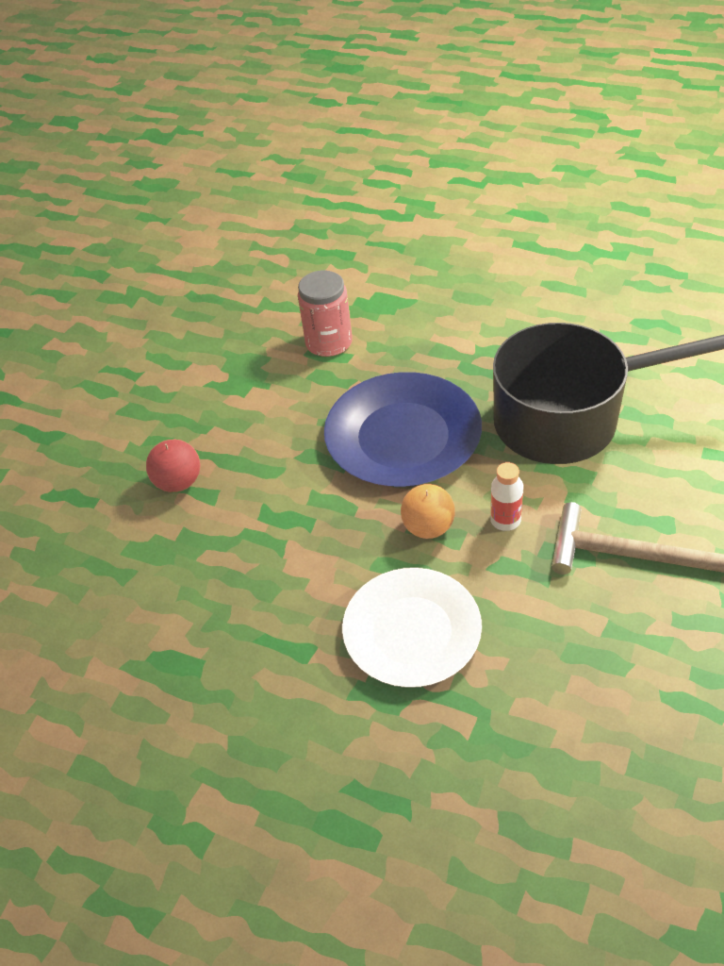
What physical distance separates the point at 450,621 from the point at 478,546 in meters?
0.135

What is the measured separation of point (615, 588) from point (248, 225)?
1.088 meters

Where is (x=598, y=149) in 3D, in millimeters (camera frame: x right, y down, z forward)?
(498, -702, 2054)

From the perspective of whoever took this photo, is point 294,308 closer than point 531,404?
No

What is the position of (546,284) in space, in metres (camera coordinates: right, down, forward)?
(0.336, -0.362, 1.779)

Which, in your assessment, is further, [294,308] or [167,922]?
[294,308]

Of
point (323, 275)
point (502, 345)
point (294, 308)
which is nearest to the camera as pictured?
point (502, 345)

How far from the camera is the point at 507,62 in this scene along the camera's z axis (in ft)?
7.645

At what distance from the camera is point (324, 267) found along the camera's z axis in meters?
1.867

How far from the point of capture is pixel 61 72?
249.0cm

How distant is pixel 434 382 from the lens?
1.608m

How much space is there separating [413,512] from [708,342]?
1.679 ft

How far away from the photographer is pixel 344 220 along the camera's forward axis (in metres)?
1.963

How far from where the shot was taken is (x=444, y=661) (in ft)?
4.190

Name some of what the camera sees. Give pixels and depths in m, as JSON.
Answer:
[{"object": "jar", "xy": [324, 313], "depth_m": 1.621}, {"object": "hammer", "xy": [621, 546], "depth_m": 1.358}]

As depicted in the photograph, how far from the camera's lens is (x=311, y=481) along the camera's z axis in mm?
1515

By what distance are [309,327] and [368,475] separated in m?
0.319

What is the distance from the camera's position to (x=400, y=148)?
2121 mm
